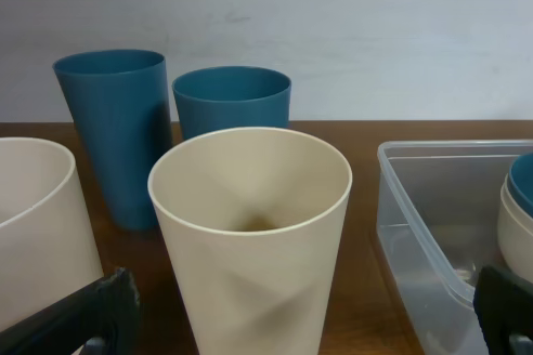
(1) If the gripper and the blue cup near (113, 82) were listed in the camera's left-to-right order, would the blue cup come last?
Solution: no
(2) Of the gripper's right or left sides in the wrist camera view, which one has the blue cup?
Solution: left
